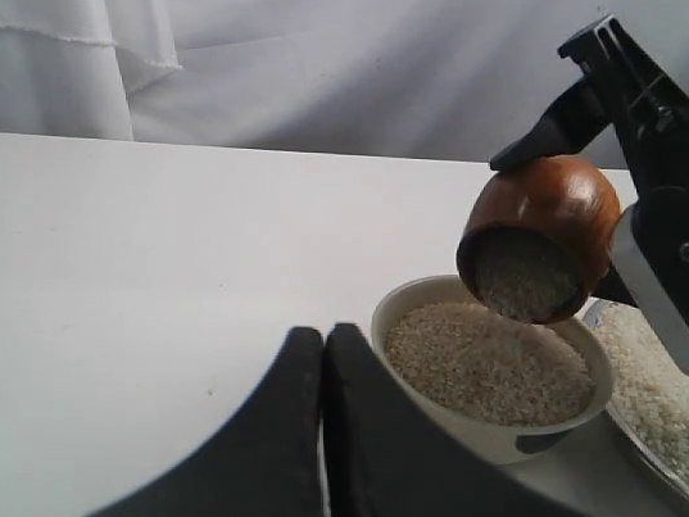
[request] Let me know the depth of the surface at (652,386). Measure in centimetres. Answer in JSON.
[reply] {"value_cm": 39.0}
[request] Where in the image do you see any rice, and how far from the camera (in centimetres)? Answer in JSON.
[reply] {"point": [489, 366], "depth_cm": 37.7}
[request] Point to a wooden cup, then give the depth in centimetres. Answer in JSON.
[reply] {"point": [547, 209], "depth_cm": 28.6}
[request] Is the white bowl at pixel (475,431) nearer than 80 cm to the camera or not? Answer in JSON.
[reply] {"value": true}
